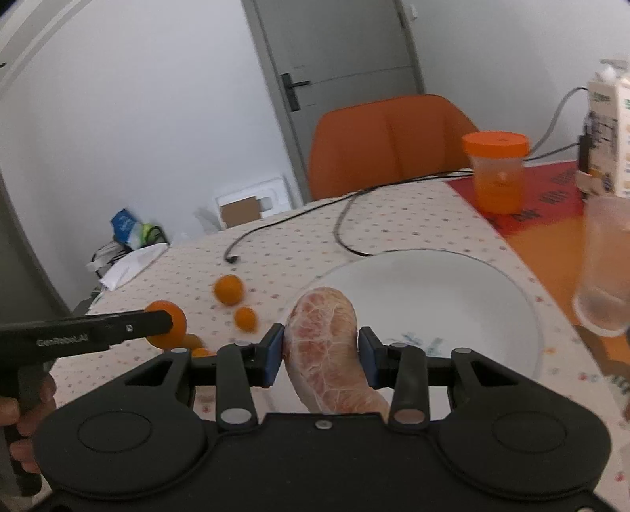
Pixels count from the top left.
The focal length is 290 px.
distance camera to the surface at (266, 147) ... 1.66 m.
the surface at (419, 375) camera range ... 0.07 m.
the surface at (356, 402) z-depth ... 0.10 m.
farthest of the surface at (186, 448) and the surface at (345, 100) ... The surface at (345, 100).
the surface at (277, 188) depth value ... 1.75 m.
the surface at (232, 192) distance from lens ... 1.78 m.
